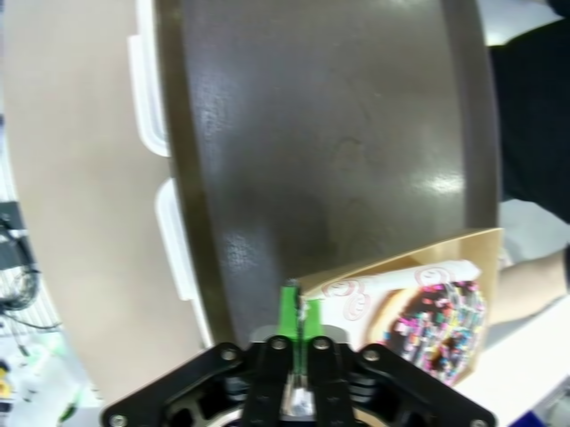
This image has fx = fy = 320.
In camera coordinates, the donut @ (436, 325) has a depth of 15.8 cm.
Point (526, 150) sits 41.9 cm from the camera.
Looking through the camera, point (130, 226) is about 43.8 cm away.
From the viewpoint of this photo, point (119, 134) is 40.4 cm away.
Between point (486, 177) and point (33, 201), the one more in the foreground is point (486, 177).
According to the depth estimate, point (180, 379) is 8.6 cm from the camera.
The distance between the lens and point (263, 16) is 22.4 cm.
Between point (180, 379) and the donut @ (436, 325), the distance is 13.6 cm.
